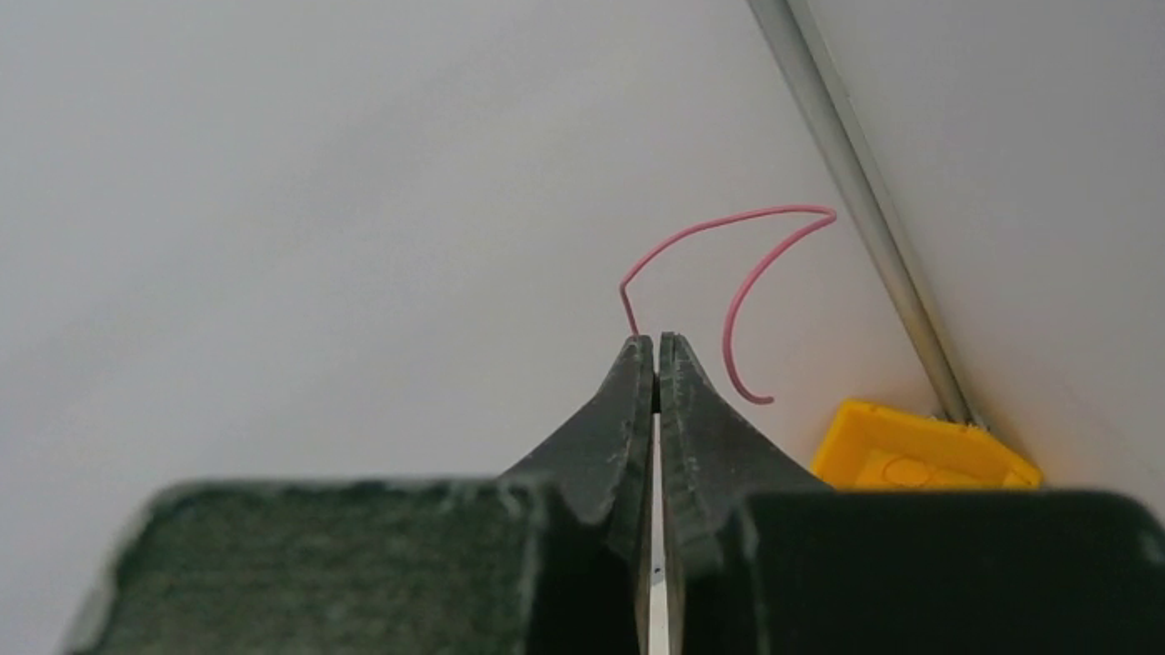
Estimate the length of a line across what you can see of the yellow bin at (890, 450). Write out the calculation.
Physical span ~ 16.2 cm
Edge pixels: (822, 445), (1004, 445)
Apparent span = 1004 - 822 = 182 px
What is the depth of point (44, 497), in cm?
57.4
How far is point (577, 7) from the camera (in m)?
0.461
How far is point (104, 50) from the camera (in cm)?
41.8
